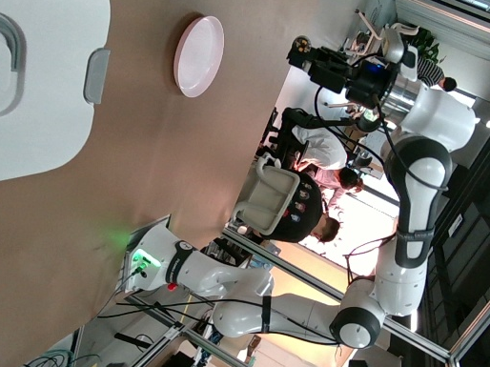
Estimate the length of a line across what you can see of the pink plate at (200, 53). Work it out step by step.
Physical size ≈ 18.0 cm
Edges: (186, 96), (209, 16)
Size in pixels = √((209 - 186)² + (96 - 16)²) = 83 px
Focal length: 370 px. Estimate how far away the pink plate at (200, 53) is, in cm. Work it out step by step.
Depth = focal length × physical size / size in pixels = 370 × 18.0 / 83 = 80.2 cm
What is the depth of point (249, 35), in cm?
103.5
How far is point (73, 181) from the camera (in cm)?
68.8
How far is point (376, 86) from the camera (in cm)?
62.6
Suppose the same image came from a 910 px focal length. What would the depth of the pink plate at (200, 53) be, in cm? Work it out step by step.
Depth = focal length × physical size / size in pixels = 910 × 18.0 / 83 = 197.3 cm
